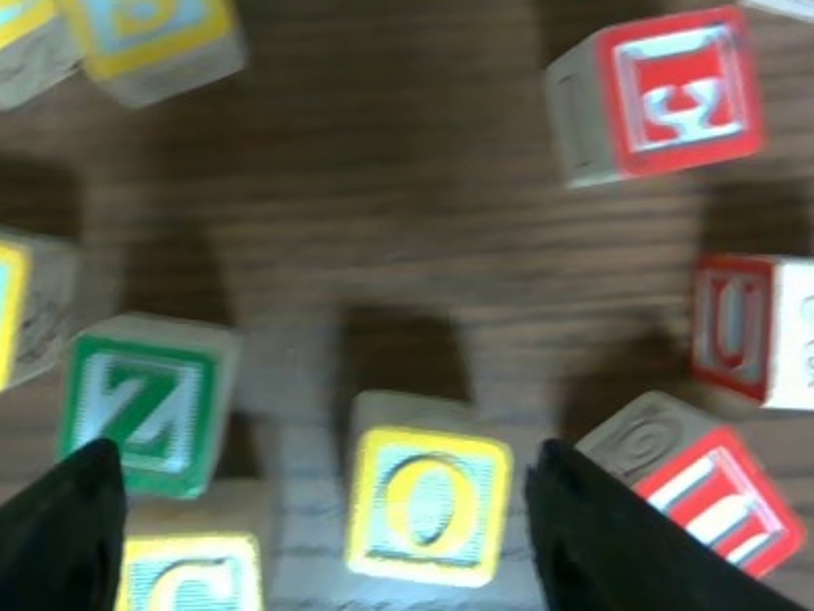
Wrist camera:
Q: From the viewpoint of someone standing in front of the camera but facing away from the lens, on which side, right or left, does the white picture cube seen at [810, 324] sit relative to the yellow block seen at [431, 484]?
a. left b. right
A: b.
Q: If the camera image were flipped horizontally, on which side of the yellow block seen at [431, 484] would the white picture cube seen at [810, 324] appear, right or left?
a. right b. left
A: b.
